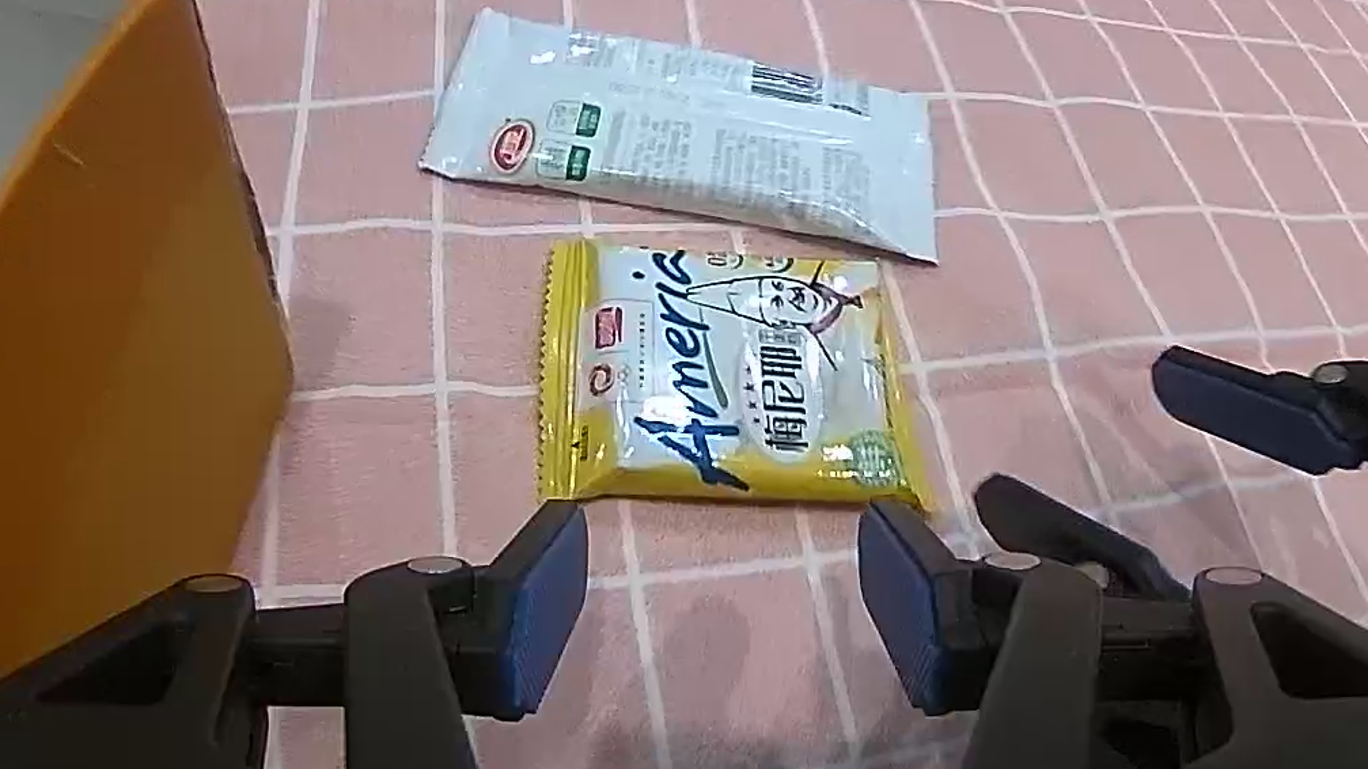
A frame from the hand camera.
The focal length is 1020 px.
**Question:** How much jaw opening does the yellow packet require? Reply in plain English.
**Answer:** My estimate is 81 millimetres.

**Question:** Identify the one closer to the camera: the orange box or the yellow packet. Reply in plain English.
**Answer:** The orange box, by the look of it.

